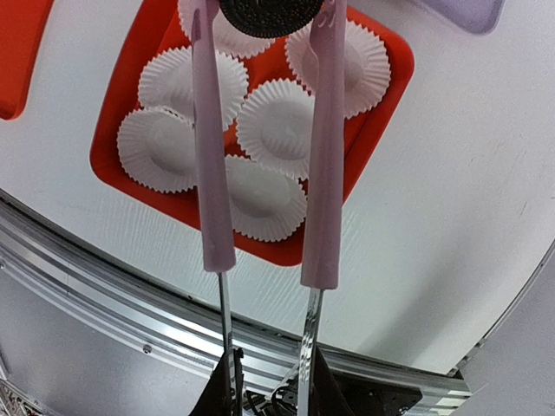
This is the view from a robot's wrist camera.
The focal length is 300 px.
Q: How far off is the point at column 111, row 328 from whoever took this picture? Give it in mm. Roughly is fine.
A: About 312 mm.
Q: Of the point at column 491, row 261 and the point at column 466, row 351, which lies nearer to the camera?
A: The point at column 491, row 261.
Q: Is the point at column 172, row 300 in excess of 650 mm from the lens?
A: No
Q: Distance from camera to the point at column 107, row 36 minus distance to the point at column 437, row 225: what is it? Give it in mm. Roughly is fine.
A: About -51 mm.
